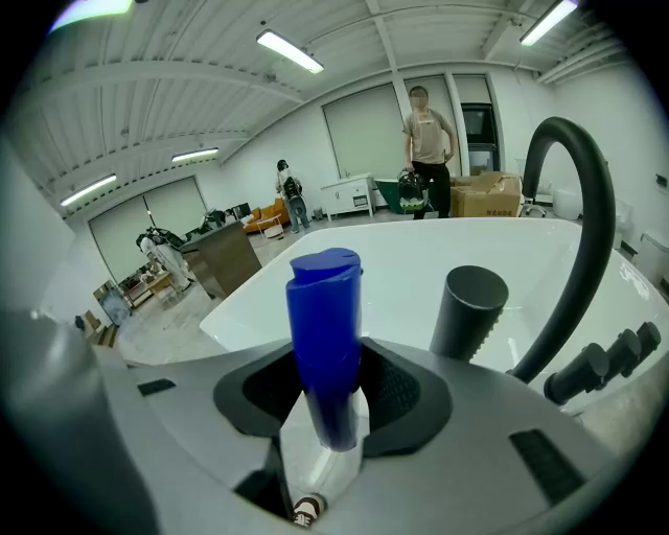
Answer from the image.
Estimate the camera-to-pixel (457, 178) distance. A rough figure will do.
Pixel (457, 178) sits about 2.0 m away.
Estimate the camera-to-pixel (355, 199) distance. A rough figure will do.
Pixel (355, 199) sits about 3.0 m away.
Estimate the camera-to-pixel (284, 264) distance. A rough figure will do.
Pixel (284, 264) sits about 0.6 m away.
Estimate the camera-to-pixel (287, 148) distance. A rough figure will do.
Pixel (287, 148) sits about 3.4 m away.
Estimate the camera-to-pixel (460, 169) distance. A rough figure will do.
Pixel (460, 169) sits about 2.4 m away.
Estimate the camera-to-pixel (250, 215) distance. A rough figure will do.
Pixel (250, 215) sits about 4.9 m away.
